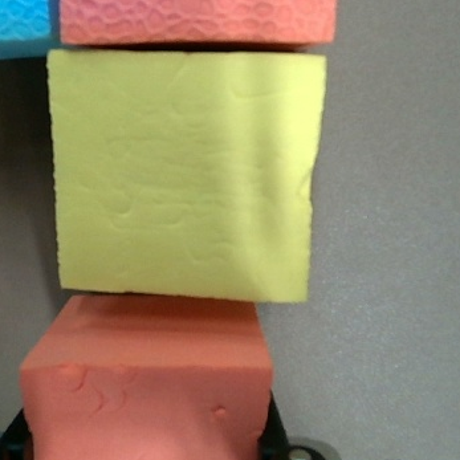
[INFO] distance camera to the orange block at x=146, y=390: 12.0 centimetres
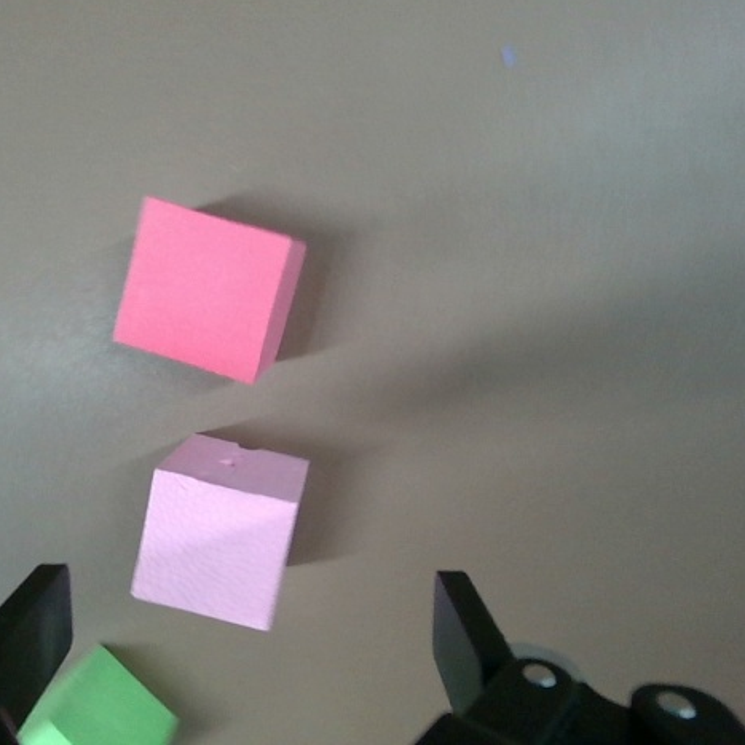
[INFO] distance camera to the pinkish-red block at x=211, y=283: 24.0 centimetres
